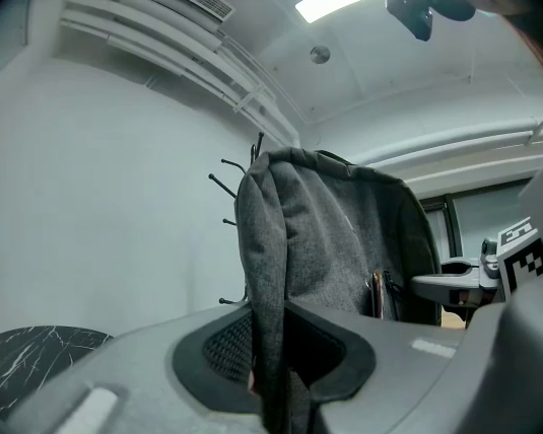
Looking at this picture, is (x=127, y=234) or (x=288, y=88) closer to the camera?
(x=127, y=234)

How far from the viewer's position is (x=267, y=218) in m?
0.110

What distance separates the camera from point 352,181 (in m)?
0.197

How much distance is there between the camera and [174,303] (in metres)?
0.869

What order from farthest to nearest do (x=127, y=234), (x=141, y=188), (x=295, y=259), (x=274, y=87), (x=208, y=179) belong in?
(x=274, y=87)
(x=208, y=179)
(x=141, y=188)
(x=127, y=234)
(x=295, y=259)

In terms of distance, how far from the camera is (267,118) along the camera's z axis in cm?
165.5

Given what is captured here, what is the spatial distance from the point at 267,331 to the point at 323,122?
250.0 centimetres

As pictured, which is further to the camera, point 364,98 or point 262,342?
point 364,98

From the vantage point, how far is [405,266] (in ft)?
0.527

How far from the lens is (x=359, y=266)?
0.142m

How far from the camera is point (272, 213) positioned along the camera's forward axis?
11.8 cm

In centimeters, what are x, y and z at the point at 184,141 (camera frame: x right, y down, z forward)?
(-75.9, -67.4, 117.3)

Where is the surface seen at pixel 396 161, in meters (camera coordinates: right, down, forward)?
(1.113, -0.512, 1.121)

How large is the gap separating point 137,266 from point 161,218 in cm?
36.3

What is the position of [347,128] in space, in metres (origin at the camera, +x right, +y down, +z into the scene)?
(0.975, -1.157, 1.726)

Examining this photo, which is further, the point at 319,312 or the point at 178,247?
the point at 178,247

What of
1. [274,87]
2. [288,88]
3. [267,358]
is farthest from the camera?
[288,88]

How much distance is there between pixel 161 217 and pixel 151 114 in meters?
0.893

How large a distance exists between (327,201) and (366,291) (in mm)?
106

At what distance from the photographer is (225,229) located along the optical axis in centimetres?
136.2

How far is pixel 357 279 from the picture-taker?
5.34 inches

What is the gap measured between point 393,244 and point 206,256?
1236mm

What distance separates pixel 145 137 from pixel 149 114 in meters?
0.246
